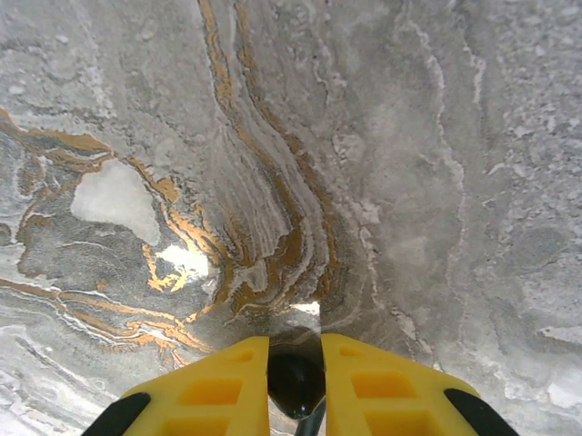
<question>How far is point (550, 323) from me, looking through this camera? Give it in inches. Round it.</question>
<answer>About 4 in</answer>
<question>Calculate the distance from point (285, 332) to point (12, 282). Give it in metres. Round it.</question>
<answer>About 0.07 m</answer>
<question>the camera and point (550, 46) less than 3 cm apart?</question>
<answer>No</answer>
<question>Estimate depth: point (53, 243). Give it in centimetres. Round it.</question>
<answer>About 9 cm</answer>
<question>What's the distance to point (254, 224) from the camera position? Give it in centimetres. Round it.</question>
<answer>About 8 cm</answer>
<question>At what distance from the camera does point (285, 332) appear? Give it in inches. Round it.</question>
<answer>About 4 in</answer>
